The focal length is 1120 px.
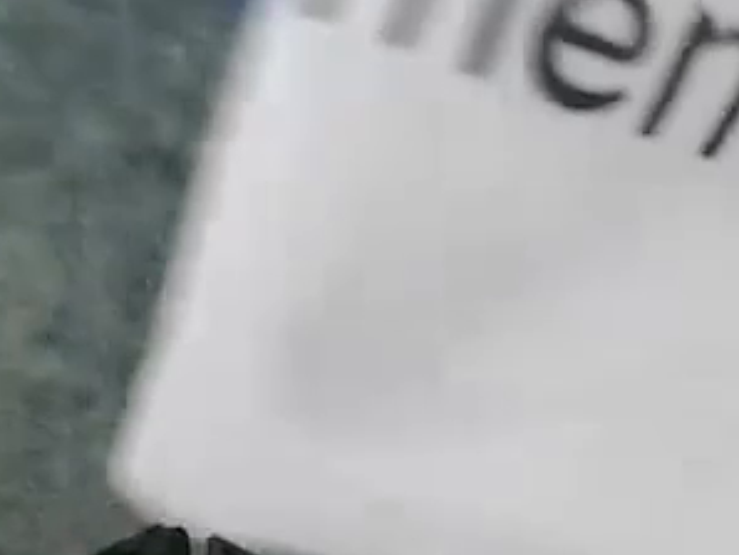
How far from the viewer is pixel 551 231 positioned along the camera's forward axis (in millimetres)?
132

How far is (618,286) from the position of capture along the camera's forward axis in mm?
137

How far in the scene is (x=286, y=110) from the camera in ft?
0.410

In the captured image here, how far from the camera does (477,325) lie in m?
0.137

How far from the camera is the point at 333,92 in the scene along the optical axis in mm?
124

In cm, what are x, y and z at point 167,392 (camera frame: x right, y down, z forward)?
(-2.6, 1.5, 14.0)

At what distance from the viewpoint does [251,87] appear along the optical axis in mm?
124

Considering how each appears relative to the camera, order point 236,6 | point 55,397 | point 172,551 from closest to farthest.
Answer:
point 172,551 → point 236,6 → point 55,397

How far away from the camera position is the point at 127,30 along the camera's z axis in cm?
15.9

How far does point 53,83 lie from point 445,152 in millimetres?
67

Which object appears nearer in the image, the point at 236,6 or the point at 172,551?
the point at 172,551

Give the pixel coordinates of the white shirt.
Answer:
(618, 355)

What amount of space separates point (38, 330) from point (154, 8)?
0.193ft

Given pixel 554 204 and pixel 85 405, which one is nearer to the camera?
pixel 554 204

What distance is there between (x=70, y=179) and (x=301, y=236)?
5.6 centimetres

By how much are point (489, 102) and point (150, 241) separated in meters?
0.070

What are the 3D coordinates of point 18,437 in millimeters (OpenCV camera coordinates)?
(-63, 28, 194)

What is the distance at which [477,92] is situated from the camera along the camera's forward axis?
4.87 inches
